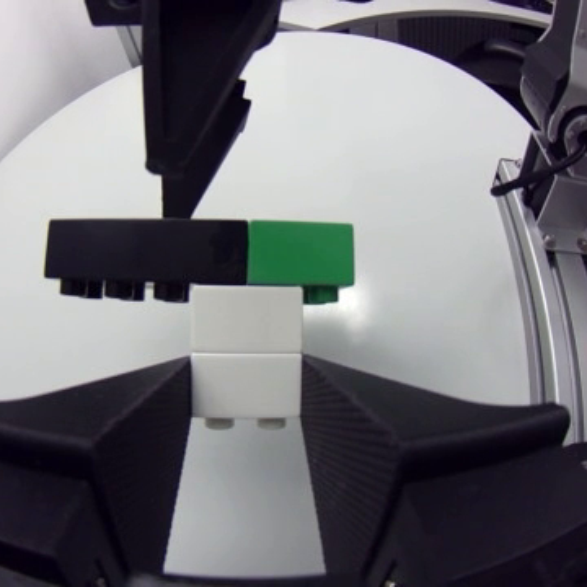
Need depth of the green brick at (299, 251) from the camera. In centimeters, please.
Roughly 11.0 centimeters.
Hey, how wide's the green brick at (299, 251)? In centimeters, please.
It's about 1.9 centimeters across.
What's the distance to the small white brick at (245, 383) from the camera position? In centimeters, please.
Somewhere near 10.1 centimeters.
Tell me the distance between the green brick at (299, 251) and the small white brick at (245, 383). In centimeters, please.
Best guess: 4.2 centimeters.
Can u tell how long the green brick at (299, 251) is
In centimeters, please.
I'd say 3.2 centimeters.
